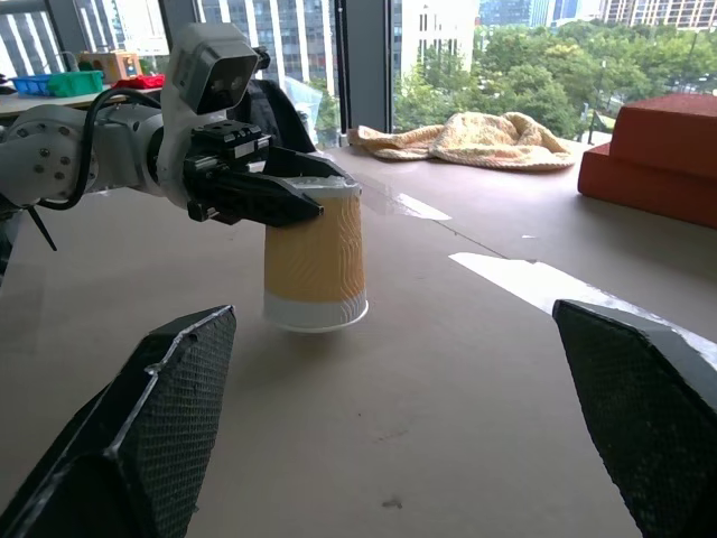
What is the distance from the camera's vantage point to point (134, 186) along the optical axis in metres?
0.33

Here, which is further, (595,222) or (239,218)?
(595,222)

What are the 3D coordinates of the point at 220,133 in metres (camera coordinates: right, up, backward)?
(-0.084, 0.085, -0.279)

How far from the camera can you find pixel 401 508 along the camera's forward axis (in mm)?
184

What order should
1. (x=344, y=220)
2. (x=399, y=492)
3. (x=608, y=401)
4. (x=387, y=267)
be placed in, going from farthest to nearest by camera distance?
(x=387, y=267) → (x=344, y=220) → (x=399, y=492) → (x=608, y=401)

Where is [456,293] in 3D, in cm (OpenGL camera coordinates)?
(7.8, -1.8, -33.1)

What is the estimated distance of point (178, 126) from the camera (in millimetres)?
281

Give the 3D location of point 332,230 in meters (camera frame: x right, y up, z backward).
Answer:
(-0.012, 0.023, -0.264)

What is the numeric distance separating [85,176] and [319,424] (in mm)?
241

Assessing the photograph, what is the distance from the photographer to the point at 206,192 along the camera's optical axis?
0.902 feet

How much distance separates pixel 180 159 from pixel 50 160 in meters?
0.10

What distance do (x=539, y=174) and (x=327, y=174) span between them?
15.72 inches

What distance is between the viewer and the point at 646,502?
0.223 feet

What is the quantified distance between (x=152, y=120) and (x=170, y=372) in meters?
0.29

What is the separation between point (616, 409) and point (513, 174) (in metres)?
0.56

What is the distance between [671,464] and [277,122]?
3.730ft

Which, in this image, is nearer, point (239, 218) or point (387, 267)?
point (239, 218)

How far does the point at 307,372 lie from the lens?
256 mm

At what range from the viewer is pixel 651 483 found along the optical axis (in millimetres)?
68

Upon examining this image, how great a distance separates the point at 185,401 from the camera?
74 millimetres

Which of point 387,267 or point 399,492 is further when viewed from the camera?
point 387,267

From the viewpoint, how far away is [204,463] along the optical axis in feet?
0.26

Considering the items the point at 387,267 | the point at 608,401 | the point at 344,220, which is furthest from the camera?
the point at 387,267
